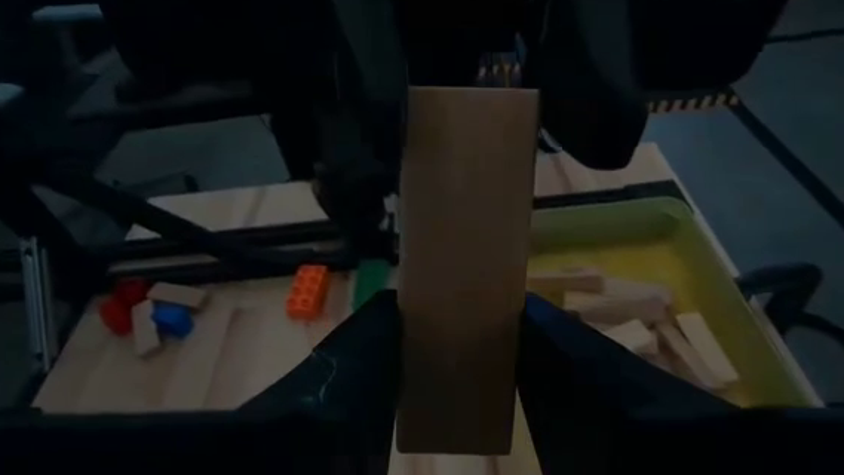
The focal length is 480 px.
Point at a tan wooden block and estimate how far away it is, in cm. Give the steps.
Position in the image: (463, 224)
Opposite edges: (446, 453), (474, 87)
Size in pixels = √((474 − 446)² + (453 − 87)²) = 367 px
True size ≈ 7.4 cm
Distance from the camera = focal length × true size / size in pixels = 480 × 7.4 / 367 = 9.7 cm
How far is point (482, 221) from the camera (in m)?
0.092
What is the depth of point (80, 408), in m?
0.507
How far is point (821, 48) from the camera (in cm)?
234.8
